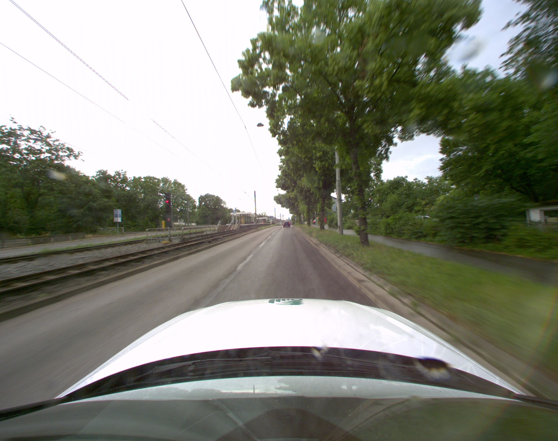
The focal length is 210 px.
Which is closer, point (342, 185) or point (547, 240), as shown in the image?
point (547, 240)

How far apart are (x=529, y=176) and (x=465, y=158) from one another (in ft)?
14.5

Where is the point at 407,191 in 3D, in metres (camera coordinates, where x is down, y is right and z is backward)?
(-4.72, 21.70, -36.35)

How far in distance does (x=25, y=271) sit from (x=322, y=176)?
56.6ft

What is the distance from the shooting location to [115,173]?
48.2 meters

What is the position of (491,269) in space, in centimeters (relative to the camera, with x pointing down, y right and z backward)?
(108, 459, -460)

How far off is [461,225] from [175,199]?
2412 inches

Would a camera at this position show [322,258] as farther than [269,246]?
No

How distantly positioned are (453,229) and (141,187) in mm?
59600

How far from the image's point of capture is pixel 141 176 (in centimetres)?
5666

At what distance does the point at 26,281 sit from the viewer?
5792 millimetres

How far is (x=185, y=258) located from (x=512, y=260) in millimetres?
11363

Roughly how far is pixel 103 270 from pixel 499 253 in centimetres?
1268

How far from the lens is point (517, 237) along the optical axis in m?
6.81

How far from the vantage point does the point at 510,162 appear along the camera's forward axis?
15.8 meters

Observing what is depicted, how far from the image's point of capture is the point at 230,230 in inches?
1302

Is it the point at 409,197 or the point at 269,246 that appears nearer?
the point at 269,246

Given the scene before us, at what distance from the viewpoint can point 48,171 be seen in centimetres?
2802

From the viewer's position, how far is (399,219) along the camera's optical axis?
44.8 ft

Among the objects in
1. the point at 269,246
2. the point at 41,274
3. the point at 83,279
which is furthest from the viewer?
the point at 269,246

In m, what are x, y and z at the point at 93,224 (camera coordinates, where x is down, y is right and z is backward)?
(0.72, -28.41, -31.32)

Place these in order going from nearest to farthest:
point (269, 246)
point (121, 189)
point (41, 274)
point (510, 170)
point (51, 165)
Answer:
point (41, 274)
point (269, 246)
point (510, 170)
point (51, 165)
point (121, 189)

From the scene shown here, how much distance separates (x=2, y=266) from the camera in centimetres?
863
